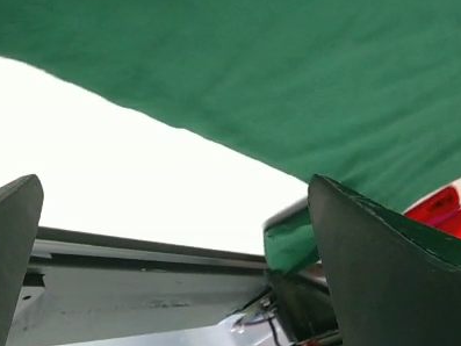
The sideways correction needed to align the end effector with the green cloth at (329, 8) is 3.0 inches right.
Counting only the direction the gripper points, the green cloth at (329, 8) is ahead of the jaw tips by 4.3 inches.
